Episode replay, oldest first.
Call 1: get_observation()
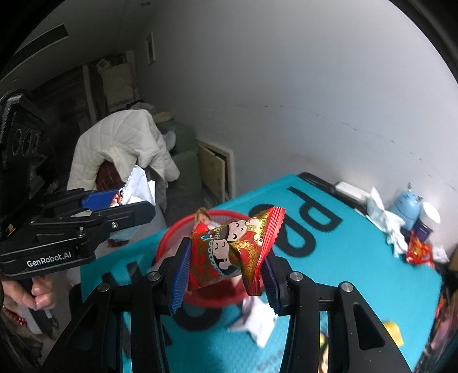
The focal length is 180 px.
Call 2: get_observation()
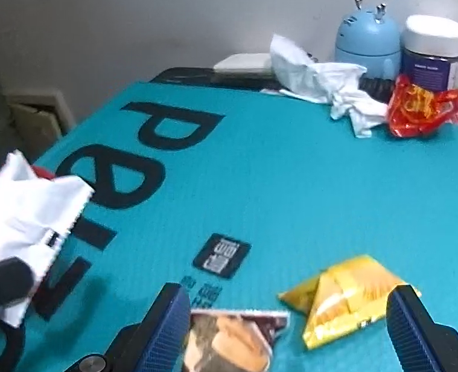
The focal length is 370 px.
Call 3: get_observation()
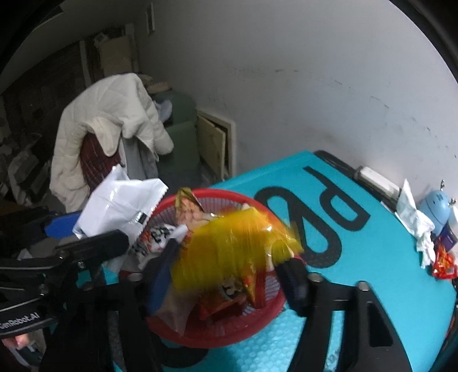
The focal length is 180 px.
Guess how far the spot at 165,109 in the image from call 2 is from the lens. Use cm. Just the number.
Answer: 48.9
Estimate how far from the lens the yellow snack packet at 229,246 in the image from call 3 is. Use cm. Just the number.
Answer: 9.6
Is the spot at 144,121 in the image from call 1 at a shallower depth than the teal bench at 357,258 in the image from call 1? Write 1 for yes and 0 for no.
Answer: 0
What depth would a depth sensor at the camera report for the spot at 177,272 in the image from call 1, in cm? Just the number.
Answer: 8.0
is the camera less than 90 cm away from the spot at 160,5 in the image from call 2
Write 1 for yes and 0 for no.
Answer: 1
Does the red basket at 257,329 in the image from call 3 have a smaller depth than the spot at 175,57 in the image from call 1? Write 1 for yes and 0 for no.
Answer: 1
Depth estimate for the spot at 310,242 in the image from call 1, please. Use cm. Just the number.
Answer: 31.3
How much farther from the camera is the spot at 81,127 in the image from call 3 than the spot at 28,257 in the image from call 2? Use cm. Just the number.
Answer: 28.9
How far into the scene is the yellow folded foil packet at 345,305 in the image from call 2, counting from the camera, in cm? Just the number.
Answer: 20.3
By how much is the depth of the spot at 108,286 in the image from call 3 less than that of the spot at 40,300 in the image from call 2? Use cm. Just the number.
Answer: 23.4
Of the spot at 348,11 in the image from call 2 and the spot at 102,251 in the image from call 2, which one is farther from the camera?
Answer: spot at 348,11 in the image from call 2
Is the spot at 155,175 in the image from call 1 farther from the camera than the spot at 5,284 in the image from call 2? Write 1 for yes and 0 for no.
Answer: 1
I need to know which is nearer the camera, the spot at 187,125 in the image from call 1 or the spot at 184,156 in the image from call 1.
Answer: spot at 184,156 in the image from call 1
